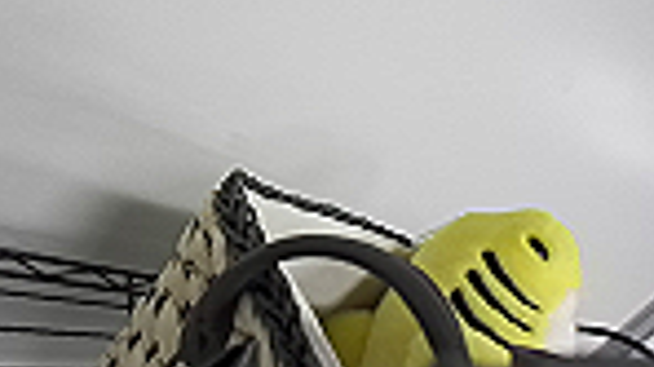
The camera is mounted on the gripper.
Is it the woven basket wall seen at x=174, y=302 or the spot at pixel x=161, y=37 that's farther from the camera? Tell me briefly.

I think the spot at pixel x=161, y=37.

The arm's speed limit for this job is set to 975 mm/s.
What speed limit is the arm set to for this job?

975 mm/s

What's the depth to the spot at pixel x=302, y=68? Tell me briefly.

Close to 380 mm.

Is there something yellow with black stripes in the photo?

Yes, there is a yellow object with black stripes.

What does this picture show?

It shows a yellow, black-striped soft object in a woven basket next to black wire racking, against a pale wall.

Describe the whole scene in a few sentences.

A woven basket in beige with a dark braided rim sits in front of a plain pale wall, with a yellow plush-looking object with black stripes in it. A dark curved band arches across the front. Black wire racking is visible at the left edge.

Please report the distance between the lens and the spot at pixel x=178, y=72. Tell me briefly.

Close to 332 mm.

